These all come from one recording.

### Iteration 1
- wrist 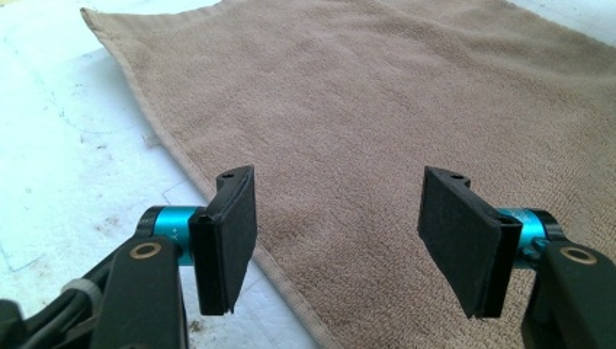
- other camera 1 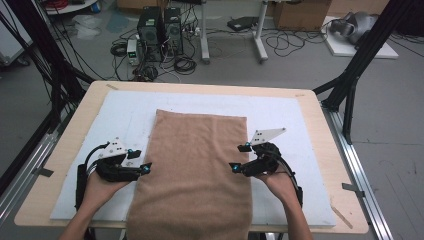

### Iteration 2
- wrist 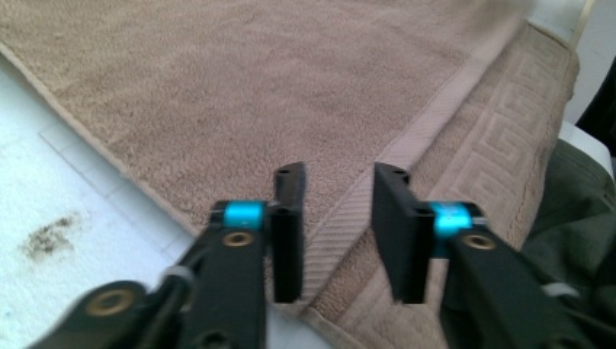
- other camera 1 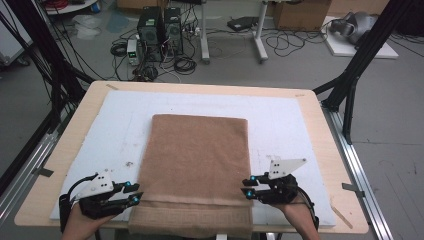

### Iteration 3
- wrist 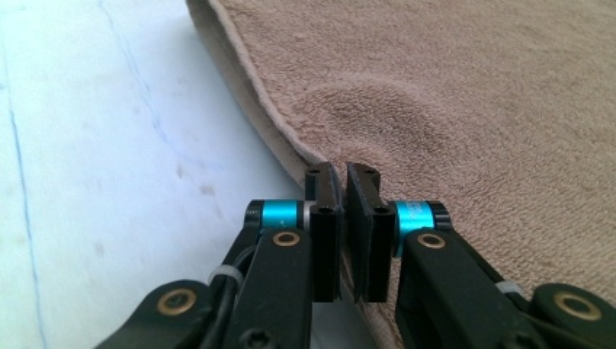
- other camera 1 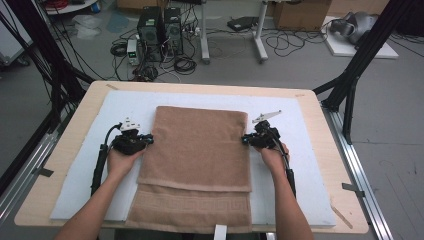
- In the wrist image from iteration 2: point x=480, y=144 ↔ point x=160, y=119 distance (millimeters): 208
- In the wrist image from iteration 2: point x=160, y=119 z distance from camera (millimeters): 196
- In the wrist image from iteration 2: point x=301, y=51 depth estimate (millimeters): 254
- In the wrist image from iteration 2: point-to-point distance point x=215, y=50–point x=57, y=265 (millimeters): 178
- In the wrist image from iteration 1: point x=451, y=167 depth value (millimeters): 190
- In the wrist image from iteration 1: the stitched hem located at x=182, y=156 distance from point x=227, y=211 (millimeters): 122
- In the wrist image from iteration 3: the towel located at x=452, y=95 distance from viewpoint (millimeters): 171
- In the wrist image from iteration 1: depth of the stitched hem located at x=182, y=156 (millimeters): 184
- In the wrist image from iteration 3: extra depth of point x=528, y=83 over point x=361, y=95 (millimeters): 30
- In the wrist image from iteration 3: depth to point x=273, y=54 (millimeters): 171
